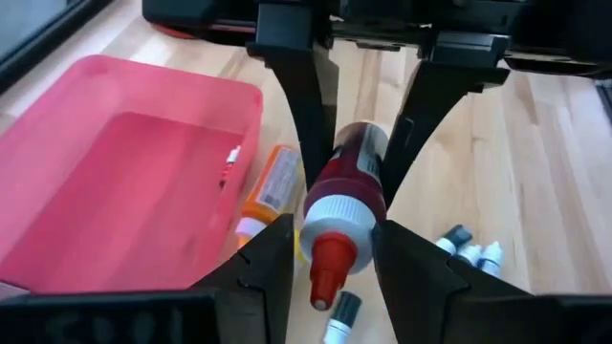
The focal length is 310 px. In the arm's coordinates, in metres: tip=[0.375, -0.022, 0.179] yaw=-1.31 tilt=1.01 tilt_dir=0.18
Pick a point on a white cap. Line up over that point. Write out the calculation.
White cap: pixel (337, 215)
Spot straight below the gripper: (337, 228)
Gap right in the picture: about -0.001 m
Gap up in the picture: about 0.000 m
Picture right, in the arm's axes = (cos(yaw), sin(yaw)) = (cos(-1.31), sin(-1.31)) = (0.258, -0.966)
Picture up, in the arm's axes = (-sin(yaw), cos(yaw)) = (0.966, 0.258)
Move = gap right * picture right + gap up * picture up = -0.001 * (0.258, -0.966) + 0.000 * (0.966, 0.258) = (0.000, 0.001) m
Goal = tip + move = (0.375, -0.022) + (0.000, 0.001) = (0.375, -0.021) m
Distance to move = sqrt(0.000^2 + 0.001^2) = 0.001 m
Lined up before moving (within 0.02 m)? 0.001 < 0.02, so yes
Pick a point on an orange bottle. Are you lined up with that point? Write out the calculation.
Orange bottle: pixel (273, 186)
Spot straight below the gripper: (337, 228)
Gap right in the picture: about -0.026 m
Gap up in the picture: about 0.106 m
Picture right, in the arm's axes = (cos(yaw), sin(yaw)) = (cos(-1.31), sin(-1.31)) = (0.258, -0.966)
Picture up, in the arm's axes = (-sin(yaw), cos(yaw)) = (0.966, 0.258)
Move = gap right * picture right + gap up * picture up = -0.026 * (0.258, -0.966) + 0.106 * (0.966, 0.258) = (0.096, 0.052) m
Goal = tip + move = (0.375, -0.022) + (0.096, 0.052) = (0.471, 0.030) m
Distance to move = sqrt(0.096^2 + 0.052^2) = 0.109 m
Lined up (within 0.02 m)? 0.109 >= 0.02, so no
